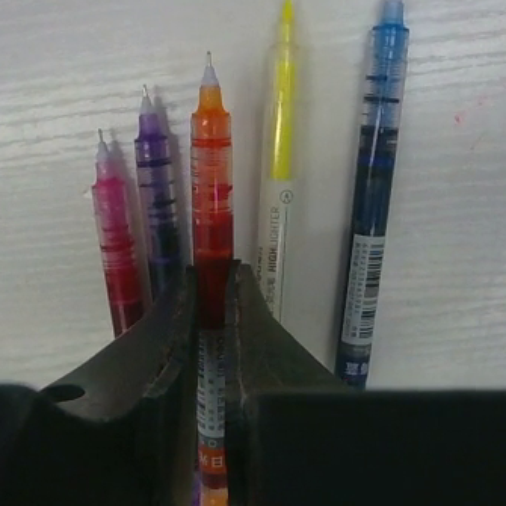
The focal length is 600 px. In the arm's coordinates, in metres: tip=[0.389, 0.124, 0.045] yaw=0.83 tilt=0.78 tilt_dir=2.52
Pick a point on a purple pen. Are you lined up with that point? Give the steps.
Purple pen: at (154, 168)
Going straight down, the gripper lands at: (215, 279)
Offset right in the picture ≈ -0.018 m
Offset up in the picture ≈ 0.028 m
Picture right, in the arm's axes = (cos(yaw), sin(yaw)) = (cos(0.83), sin(0.83)) = (0.675, 0.738)
Picture up, in the arm's axes = (-sin(yaw), cos(yaw)) = (-0.738, 0.675)
Move = offset right × picture right + offset up × picture up = -0.018 × (0.675, 0.738) + 0.028 × (-0.738, 0.675) = (-0.033, 0.006) m
Goal = tip + move = (0.389, 0.124) + (-0.033, 0.006) = (0.356, 0.130) m
Length of the move = √((-0.033)² + 0.006²) = 0.034 m
Lined up (within 0.02 m)? 0.034 ≥ 0.02, so no
